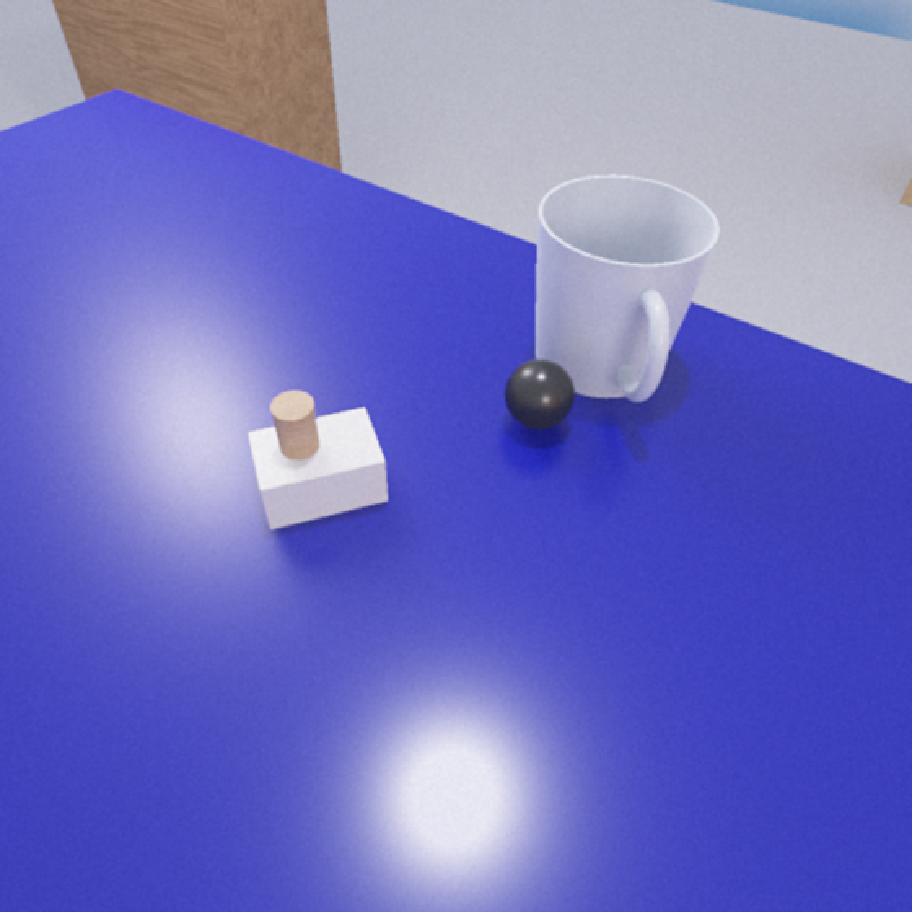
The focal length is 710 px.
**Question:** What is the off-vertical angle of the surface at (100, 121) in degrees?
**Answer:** 90 deg

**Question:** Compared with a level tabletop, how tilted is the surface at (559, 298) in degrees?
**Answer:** 85 deg

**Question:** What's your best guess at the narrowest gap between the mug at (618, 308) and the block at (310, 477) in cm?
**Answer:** 12 cm

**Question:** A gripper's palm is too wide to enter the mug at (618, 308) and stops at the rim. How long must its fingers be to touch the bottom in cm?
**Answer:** 9 cm

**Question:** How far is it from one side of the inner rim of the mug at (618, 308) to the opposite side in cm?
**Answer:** 9 cm

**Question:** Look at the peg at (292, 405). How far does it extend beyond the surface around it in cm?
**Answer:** 3 cm

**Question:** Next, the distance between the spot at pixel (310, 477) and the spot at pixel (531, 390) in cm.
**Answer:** 13 cm

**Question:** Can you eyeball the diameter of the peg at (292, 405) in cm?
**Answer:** 2 cm

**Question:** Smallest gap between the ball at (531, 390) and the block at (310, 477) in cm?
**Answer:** 8 cm

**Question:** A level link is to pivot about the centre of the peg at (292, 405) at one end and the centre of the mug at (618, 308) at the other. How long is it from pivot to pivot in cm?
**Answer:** 20 cm

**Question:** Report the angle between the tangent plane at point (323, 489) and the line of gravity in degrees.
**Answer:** 0 deg

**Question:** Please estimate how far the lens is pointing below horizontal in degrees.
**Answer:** 47 deg

